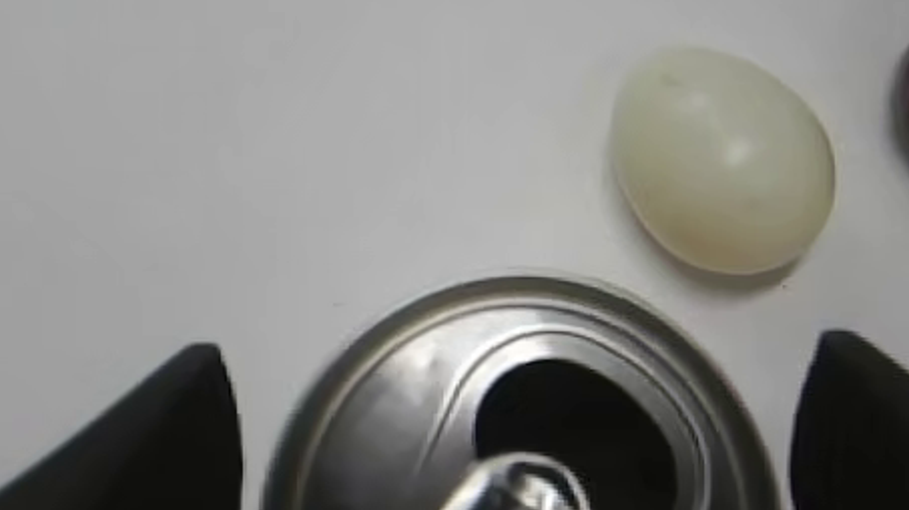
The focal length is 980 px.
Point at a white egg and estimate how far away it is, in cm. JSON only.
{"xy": [721, 159], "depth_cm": 18.9}
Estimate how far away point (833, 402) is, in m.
0.107
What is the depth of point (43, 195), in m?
0.223
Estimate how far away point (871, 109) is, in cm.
22.1
